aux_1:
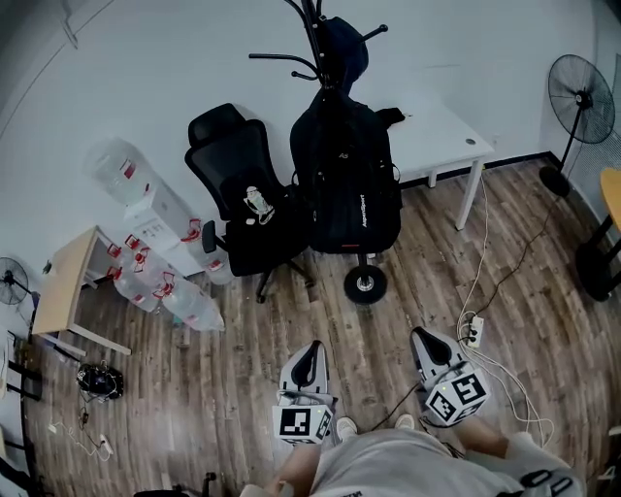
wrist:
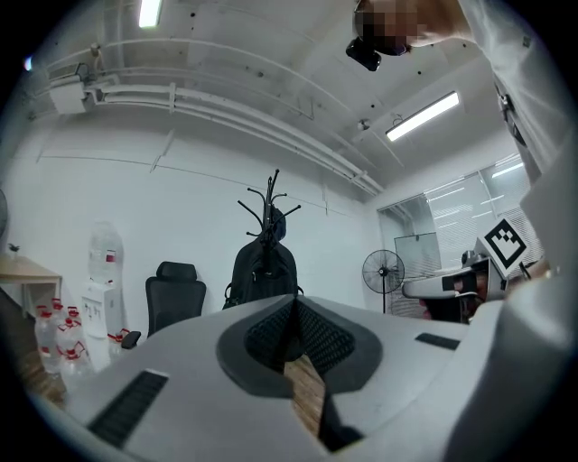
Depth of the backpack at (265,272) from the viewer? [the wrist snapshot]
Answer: The depth is 0.61 metres.
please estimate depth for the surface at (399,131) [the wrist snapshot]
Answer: The surface at (399,131) sits about 1.33 metres away.
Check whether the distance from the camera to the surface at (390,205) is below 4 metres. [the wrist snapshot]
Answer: Yes.
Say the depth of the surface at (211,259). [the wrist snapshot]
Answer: I'd say 1.20 metres.
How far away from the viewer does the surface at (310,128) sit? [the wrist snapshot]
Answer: I'd say 2.21 metres.
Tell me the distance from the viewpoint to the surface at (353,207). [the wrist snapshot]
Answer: Somewhere near 2.75 metres.
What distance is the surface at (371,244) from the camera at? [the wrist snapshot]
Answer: Roughly 2.72 metres from the viewpoint.
